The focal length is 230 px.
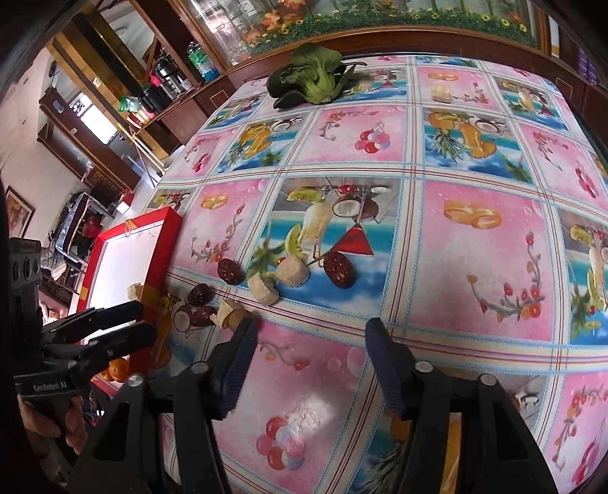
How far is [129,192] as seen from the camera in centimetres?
258.2

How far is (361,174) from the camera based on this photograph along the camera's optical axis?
21.4cm

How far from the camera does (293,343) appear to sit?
165 millimetres

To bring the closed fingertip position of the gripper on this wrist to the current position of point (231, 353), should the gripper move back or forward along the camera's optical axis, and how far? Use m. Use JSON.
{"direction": "back", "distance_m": 0.045}

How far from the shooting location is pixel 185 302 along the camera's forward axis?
222 mm

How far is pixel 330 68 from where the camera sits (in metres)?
0.265

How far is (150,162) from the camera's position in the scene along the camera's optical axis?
166.3 cm

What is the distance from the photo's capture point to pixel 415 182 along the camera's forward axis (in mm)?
188

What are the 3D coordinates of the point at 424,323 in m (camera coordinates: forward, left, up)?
(0.140, -0.076, -0.041)

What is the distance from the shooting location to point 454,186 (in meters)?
0.172

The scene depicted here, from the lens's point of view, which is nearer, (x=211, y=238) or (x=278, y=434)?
(x=278, y=434)

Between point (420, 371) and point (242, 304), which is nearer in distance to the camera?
point (420, 371)

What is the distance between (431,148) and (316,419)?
264 mm

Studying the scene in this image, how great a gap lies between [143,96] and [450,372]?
191.5 cm

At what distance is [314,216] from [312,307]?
83 millimetres

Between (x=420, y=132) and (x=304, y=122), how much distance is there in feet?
0.547

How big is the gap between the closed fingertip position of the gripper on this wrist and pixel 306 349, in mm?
41

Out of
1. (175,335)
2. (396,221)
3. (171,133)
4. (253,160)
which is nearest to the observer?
(396,221)

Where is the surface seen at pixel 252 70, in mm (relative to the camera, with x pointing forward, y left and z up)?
(968, 326, 1080)

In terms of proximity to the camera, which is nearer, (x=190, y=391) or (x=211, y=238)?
(x=190, y=391)

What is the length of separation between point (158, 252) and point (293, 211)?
176 millimetres

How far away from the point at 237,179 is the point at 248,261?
0.428 ft

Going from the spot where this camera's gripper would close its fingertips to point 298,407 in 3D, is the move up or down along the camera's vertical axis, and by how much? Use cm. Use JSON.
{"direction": "down", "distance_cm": 6.6}

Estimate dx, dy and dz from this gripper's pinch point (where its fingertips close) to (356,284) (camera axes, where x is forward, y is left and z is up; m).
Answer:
(0.040, -0.033, 0.020)

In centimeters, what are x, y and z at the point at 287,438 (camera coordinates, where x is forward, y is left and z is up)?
(13.3, 1.7, -12.7)

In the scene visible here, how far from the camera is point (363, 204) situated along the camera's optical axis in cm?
19.7

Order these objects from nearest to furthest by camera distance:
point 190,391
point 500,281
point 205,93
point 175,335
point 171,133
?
point 190,391 < point 500,281 < point 175,335 < point 205,93 < point 171,133
